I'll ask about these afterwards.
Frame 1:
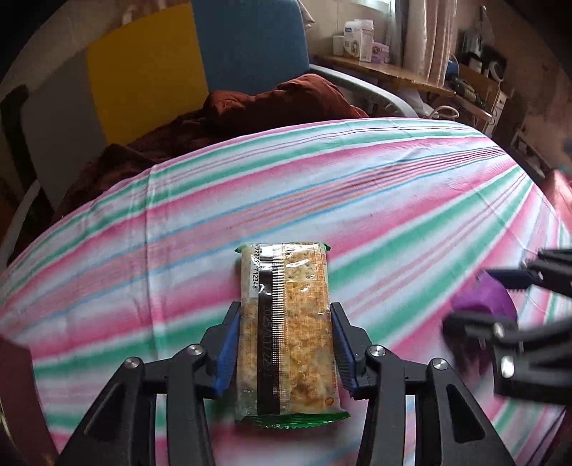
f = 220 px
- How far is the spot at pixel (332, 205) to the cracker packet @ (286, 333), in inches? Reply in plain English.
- Somewhere around 4.4 inches.
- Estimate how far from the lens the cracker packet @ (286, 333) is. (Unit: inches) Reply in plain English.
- I'd estimate 3.8 inches.
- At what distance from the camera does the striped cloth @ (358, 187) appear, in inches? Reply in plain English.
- The striped cloth @ (358, 187) sits about 7.3 inches away.
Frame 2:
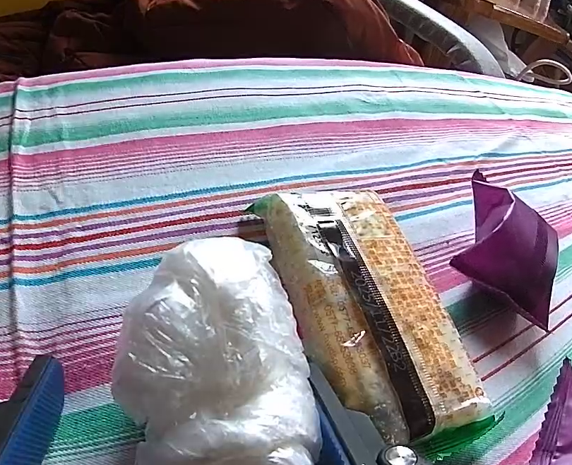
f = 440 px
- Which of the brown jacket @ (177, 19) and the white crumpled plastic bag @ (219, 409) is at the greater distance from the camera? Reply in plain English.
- The more distant is the brown jacket.
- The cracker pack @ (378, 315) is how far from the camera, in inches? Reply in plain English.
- 5.1 inches.
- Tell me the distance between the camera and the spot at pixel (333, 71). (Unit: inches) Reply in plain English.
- I'd say 11.3 inches.
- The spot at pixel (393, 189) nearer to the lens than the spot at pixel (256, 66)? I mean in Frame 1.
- yes
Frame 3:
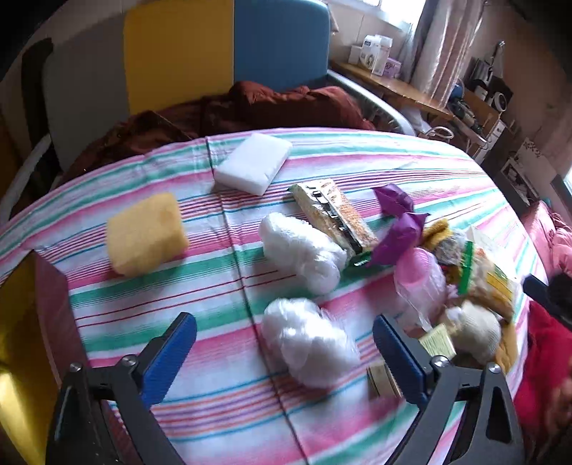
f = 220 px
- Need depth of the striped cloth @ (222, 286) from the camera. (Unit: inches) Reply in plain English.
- About 6.4 inches.
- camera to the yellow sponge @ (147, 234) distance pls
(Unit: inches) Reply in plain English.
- 5.4 inches, roughly.
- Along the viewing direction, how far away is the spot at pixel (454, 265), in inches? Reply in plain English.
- I'd estimate 6.1 inches.
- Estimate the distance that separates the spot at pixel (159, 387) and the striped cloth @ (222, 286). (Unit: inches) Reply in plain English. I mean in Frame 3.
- Looks like 4.0 inches.
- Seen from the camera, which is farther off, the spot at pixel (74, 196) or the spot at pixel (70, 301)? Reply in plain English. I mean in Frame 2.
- the spot at pixel (74, 196)
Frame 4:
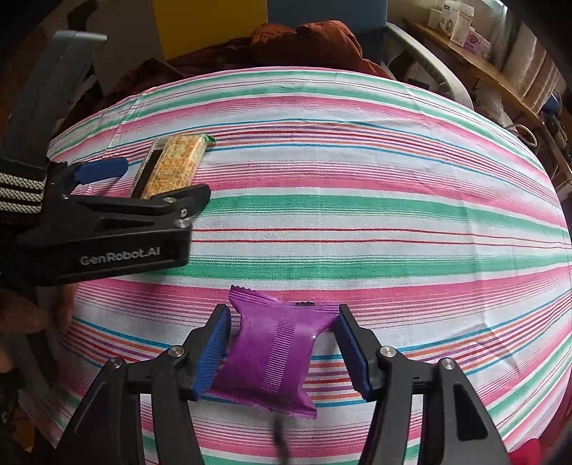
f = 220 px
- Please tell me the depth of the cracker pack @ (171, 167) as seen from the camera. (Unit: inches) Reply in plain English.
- Estimated at 5.4 inches.
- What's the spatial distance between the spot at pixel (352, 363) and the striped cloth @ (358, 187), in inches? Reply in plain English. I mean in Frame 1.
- Approximately 6.2 inches.
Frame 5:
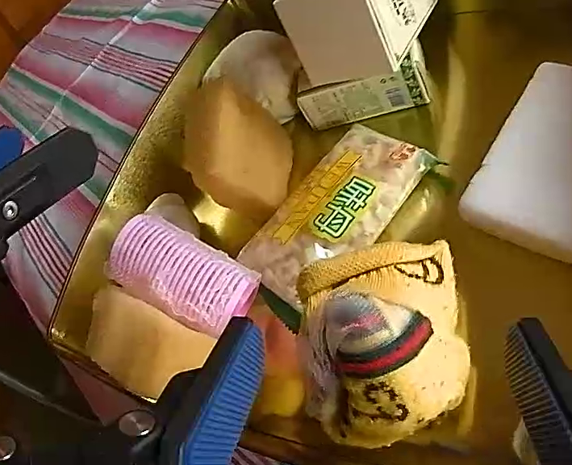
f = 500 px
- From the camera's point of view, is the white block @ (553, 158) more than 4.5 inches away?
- yes
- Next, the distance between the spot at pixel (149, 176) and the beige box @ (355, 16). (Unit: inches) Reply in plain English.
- Roughly 6.3 inches.
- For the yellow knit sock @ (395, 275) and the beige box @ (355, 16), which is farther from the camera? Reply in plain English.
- The beige box, by depth.
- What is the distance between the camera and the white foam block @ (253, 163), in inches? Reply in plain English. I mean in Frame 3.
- Estimated at 8.6 inches.
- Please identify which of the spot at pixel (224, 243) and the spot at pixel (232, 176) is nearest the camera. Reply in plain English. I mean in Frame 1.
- Closer: the spot at pixel (224, 243)
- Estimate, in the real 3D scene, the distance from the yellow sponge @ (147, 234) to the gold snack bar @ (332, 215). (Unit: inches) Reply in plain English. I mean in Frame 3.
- Close to 6.2 inches.
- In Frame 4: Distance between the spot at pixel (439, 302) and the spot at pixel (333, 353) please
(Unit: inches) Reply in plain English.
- It's about 3.2 inches.
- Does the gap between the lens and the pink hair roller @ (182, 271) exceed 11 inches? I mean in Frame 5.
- no
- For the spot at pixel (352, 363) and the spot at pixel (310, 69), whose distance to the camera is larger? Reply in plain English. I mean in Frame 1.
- I think the spot at pixel (310, 69).
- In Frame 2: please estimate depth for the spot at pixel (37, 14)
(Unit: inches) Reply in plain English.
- It's roughly 20.4 inches from the lens.
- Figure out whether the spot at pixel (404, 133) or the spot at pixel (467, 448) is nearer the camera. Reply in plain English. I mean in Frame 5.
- The nearer one is the spot at pixel (467, 448).
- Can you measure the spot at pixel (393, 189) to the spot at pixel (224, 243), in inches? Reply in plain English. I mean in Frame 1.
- Around 6.3 inches.
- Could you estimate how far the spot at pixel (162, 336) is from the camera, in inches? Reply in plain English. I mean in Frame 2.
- Close to 3.3 inches.
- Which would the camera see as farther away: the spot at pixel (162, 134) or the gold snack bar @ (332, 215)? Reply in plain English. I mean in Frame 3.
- It would be the spot at pixel (162, 134).
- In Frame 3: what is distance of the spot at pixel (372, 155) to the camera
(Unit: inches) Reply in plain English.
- Roughly 12.0 inches from the viewpoint.
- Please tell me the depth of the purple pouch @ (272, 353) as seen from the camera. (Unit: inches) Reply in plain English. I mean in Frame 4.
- It's roughly 3.5 inches from the lens.
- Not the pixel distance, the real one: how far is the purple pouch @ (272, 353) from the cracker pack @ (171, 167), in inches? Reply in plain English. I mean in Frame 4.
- Just about 5.4 inches.
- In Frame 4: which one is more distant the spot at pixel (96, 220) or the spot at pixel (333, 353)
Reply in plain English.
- The spot at pixel (333, 353) sits farther back.
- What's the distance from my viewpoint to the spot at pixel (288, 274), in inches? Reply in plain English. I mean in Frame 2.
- The depth is 5.7 inches.
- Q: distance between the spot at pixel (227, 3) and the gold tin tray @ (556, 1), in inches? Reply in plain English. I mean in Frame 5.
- They're about 9.0 inches apart.
